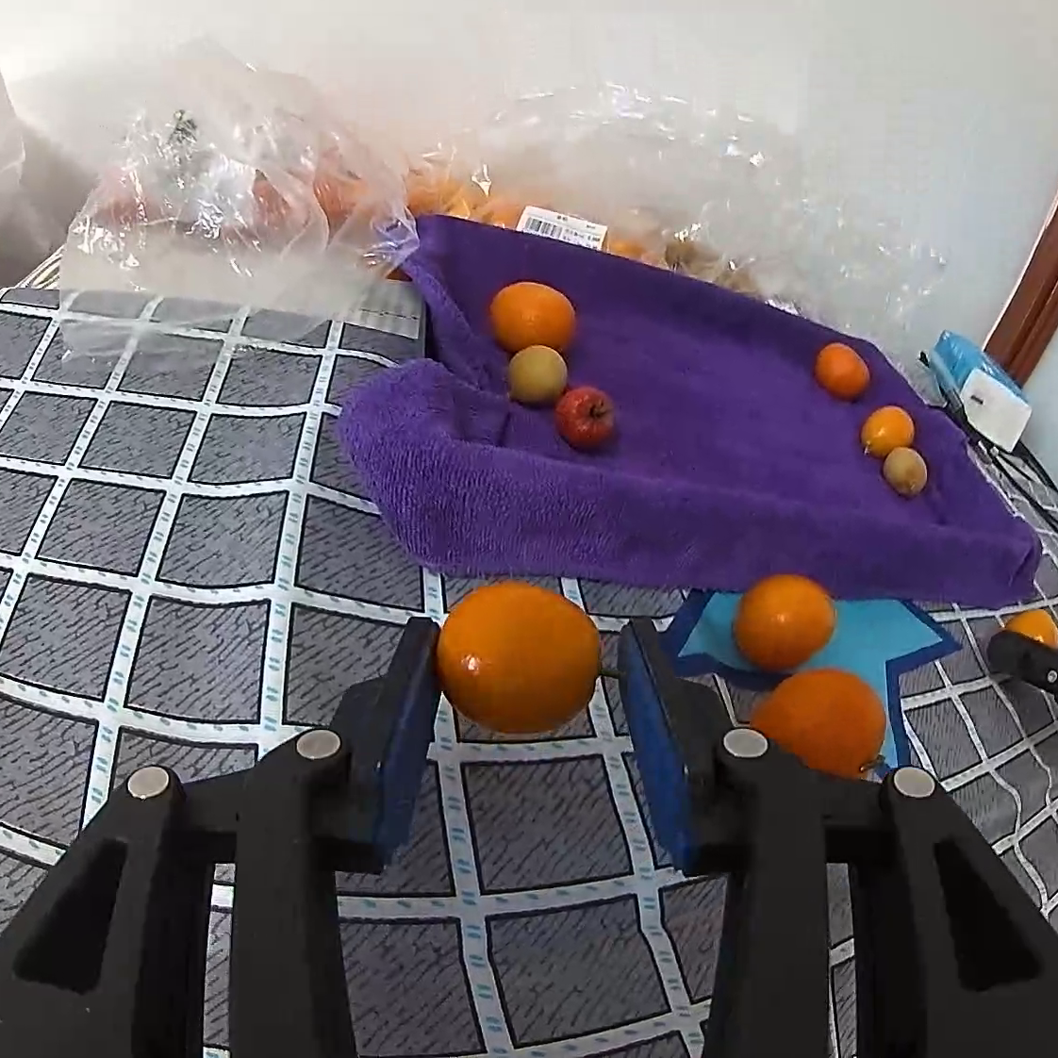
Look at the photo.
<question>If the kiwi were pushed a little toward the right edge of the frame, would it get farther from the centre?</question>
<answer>yes</answer>
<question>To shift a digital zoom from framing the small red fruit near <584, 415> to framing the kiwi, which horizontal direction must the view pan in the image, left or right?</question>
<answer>right</answer>
